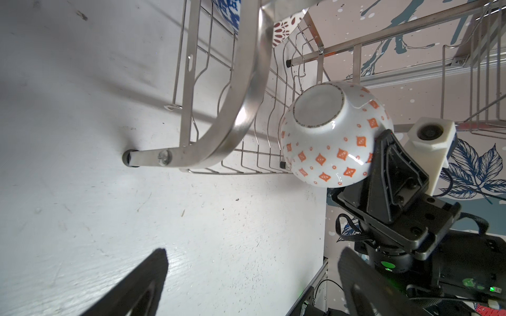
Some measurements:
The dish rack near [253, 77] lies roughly 0.084 m from the fingertips.
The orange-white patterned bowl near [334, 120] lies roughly 0.123 m from the fingertips.
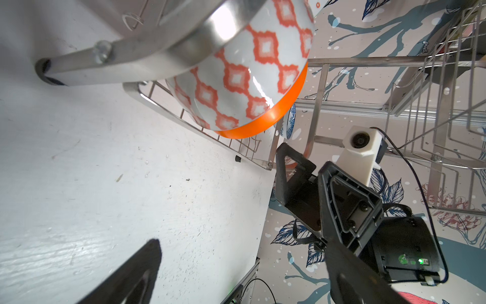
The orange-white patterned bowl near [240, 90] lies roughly 0.081 m from the fingertips.
